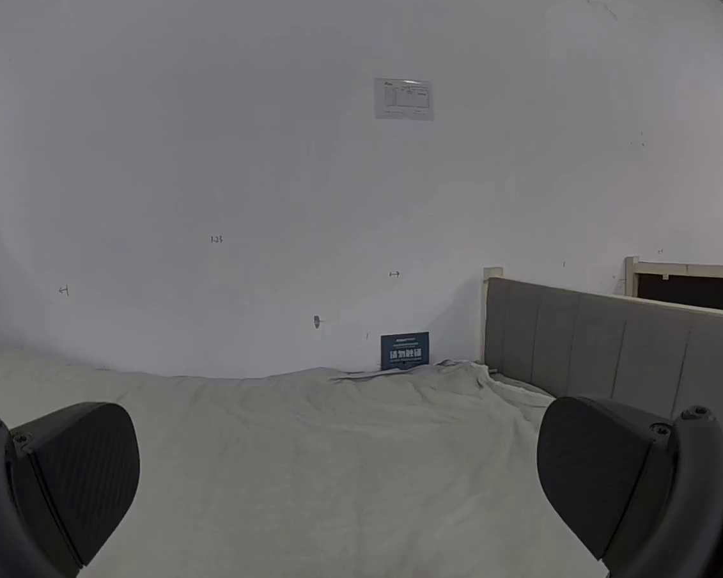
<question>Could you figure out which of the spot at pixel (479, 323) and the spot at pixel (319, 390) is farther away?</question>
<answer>The spot at pixel (479, 323)</answer>
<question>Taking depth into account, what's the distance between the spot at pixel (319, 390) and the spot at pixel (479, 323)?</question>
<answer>0.66 m</answer>
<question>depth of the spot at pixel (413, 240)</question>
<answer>1.27 m</answer>
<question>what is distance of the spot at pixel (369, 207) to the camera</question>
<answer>1.23 m</answer>
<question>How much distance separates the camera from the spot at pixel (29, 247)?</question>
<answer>1.04 m</answer>
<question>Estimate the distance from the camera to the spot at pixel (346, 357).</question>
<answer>1.28 m</answer>
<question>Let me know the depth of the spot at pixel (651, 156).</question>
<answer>1.43 m</answer>
